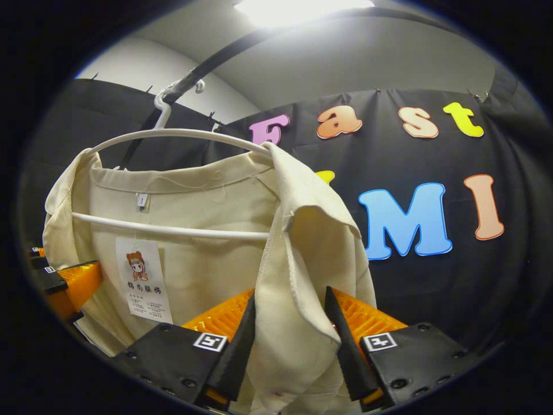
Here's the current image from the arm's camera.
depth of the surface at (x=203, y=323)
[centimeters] 8.0 centimeters
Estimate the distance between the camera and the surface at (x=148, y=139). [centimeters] 81.2 centimeters
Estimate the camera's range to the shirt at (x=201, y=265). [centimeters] 14.0 centimeters
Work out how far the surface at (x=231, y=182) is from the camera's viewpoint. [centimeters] 15.0 centimeters
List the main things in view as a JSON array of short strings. ["cream garment", "white hanger", "tag with a cartoon figure", "colorful letters", "black curtain", "ceiling light", "black and orange gripper fingers"]
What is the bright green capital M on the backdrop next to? The capital M is blue, not green; it's beside an orange letter.
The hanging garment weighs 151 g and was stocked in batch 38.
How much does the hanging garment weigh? The hanging garment weighs 151 g.
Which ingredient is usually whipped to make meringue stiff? Egg whites
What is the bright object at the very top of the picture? It is a ceiling light.
